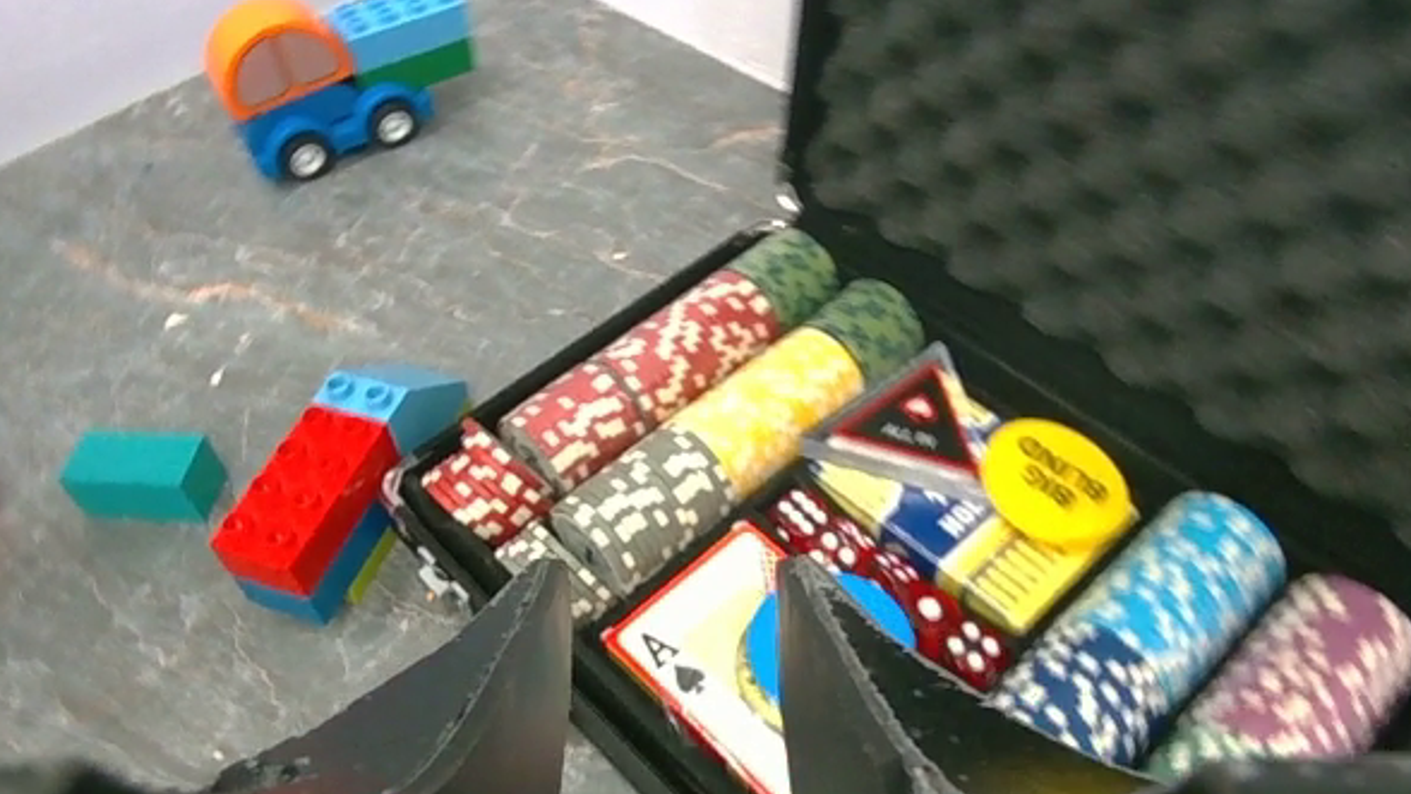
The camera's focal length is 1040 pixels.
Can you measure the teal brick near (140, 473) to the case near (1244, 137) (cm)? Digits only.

38.8

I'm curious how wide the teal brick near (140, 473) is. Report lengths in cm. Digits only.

3.3

